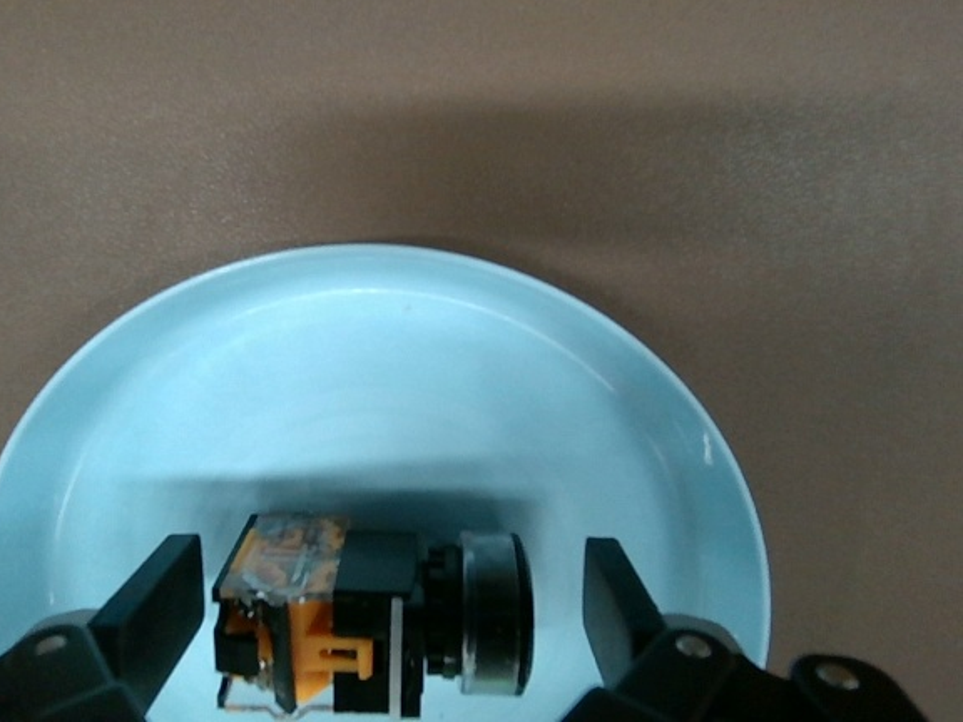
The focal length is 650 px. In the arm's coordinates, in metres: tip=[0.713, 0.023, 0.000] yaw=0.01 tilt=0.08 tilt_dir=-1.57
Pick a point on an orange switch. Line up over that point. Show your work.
Orange switch: pixel (370, 615)
Where the gripper would land: (392, 572)
Gap right in the image: about -0.002 m
Gap up in the image: about 0.009 m (measured in the arm's xy plane; from this camera angle, the point appears below the landing spot)
Image right, in the arm's axes = (cos(yaw), sin(yaw)) = (cos(0.01), sin(0.01)) = (1.000, 0.010)
Image up, in the arm's axes = (-sin(yaw), cos(yaw)) = (-0.010, 1.000)
Move = gap right * image right + gap up * image up = -0.002 * (1.000, 0.010) + 0.009 * (-0.010, 1.000) = (-0.002, 0.009) m
Target = tip + move = (0.713, 0.023) + (-0.002, 0.009) = (0.711, 0.032) m
Distance to move = sqrt((-0.002)^2 + 0.009^2) = 0.009 m
Lined up to begin with (within 0.02 m)? 0.009 < 0.02, so yes
